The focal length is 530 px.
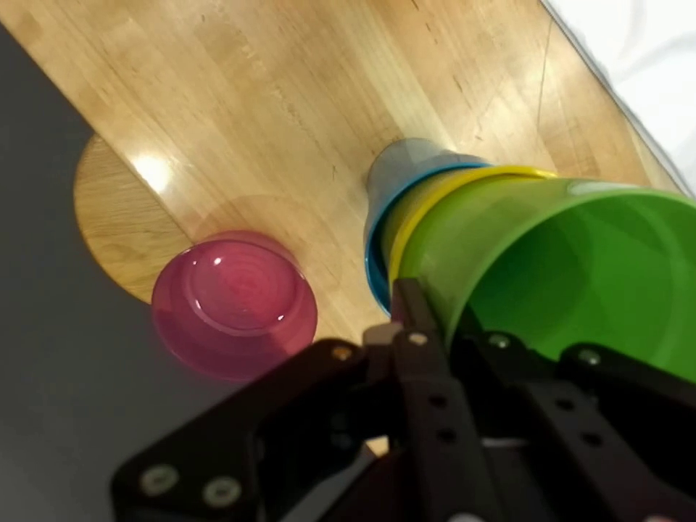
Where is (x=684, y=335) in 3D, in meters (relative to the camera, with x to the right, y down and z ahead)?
(0.112, 0.025, 0.180)

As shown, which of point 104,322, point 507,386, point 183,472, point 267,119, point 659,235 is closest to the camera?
point 183,472

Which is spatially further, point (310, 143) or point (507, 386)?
point (310, 143)

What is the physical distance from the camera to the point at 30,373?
1715 millimetres

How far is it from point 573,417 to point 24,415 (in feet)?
6.926

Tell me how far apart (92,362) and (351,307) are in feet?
5.038

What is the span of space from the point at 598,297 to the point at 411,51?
0.214 metres

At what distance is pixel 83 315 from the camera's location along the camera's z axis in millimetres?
1619

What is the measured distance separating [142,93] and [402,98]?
177 millimetres

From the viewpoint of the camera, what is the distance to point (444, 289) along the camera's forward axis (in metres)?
0.149

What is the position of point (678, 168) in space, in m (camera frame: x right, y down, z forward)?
(0.234, -0.066, 0.383)

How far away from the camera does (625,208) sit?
0.628 ft

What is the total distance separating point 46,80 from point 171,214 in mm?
1183

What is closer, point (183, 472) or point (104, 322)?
point (183, 472)

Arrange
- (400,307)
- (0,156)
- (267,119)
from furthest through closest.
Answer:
(0,156) → (267,119) → (400,307)

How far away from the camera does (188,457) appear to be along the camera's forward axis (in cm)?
8.6

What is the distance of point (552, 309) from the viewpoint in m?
0.226

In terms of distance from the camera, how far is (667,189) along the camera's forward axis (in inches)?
15.47

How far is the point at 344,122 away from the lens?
371 millimetres

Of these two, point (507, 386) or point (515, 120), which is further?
point (515, 120)

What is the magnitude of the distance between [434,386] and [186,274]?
33.7cm

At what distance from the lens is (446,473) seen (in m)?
0.077

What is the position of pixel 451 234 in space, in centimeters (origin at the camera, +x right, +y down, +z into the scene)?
(3.1, -0.8, 16.3)
